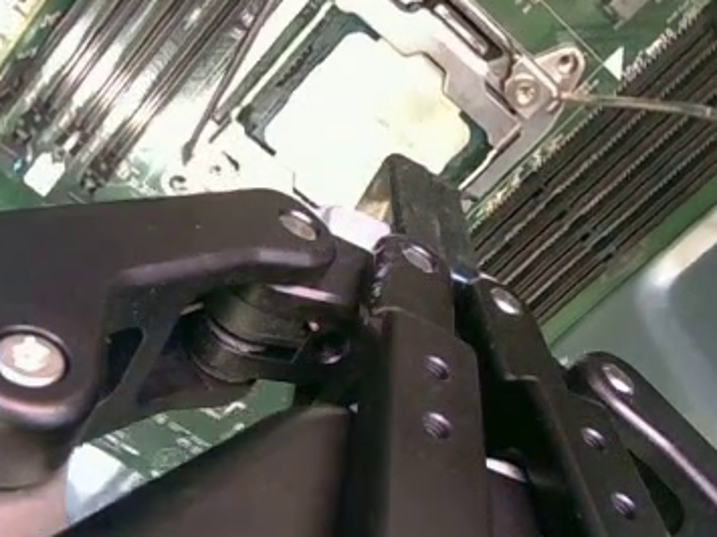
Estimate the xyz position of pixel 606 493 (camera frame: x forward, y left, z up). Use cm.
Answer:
(8.5, -2.6, -2.4)

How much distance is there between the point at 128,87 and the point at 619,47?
130mm

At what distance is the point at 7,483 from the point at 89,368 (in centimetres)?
1.2

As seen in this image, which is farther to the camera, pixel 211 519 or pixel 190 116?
pixel 190 116

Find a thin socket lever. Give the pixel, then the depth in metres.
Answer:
(681, 108), 0.212 metres

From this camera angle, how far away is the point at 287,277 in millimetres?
109

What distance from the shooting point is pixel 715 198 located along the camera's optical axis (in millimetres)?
231

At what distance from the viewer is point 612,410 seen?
113mm

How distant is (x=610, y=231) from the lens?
0.234 m

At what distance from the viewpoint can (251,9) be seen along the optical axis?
0.201 metres

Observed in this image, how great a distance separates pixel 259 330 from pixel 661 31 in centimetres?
15.2

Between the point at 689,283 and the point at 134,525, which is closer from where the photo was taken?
the point at 134,525

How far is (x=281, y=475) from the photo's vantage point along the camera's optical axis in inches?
3.01

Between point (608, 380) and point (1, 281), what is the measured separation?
8.5cm

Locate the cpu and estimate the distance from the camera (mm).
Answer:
[362,101], 207 mm

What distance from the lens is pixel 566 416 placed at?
0.317 feet

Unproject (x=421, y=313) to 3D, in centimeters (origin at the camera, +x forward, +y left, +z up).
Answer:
(10.9, -0.9, -0.6)

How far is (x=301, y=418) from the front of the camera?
86 millimetres

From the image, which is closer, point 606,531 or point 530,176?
point 606,531
